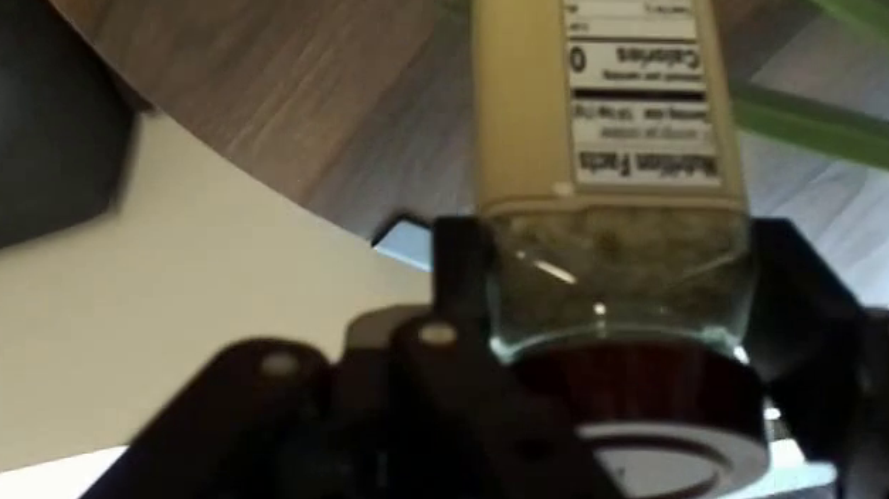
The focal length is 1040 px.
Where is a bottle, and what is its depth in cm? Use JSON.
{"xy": [610, 179], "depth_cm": 15.8}
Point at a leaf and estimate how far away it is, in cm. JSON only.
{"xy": [830, 129], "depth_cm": 28.0}
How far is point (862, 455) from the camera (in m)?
0.115
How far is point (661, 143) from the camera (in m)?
0.161
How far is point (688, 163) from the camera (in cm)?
16.0
